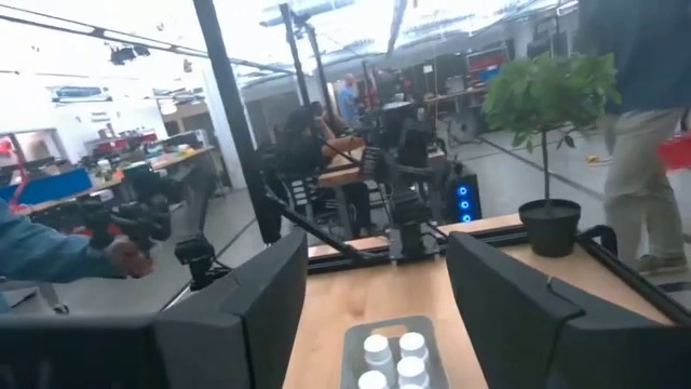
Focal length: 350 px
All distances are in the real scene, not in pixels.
- Distance from the point at (133, 85) to the point at (260, 78)? Roughly is fine.
- 1.8 metres.
- Distance from the point at (311, 24) to the basket seen at (351, 340)? Roughly is fine.
- 4.8 metres.
- Distance from the point at (233, 220) to the point at (514, 182)? Roughly is fine.
- 3.2 metres.
- Distance from the point at (488, 246) to the point at (459, 322)? Roughly is fine.
- 0.6 metres.
- How far is the point at (514, 182) from me, looking through this camera? Roughly is fine.
- 3.5 metres.
- Find the distance between the basket seen at (351, 340) and the camera. Roughly is fine.
- 0.5 metres.
- Figure out whether the point at (233, 220) or the point at (459, 322) is nearer the camera.
- The point at (459, 322).
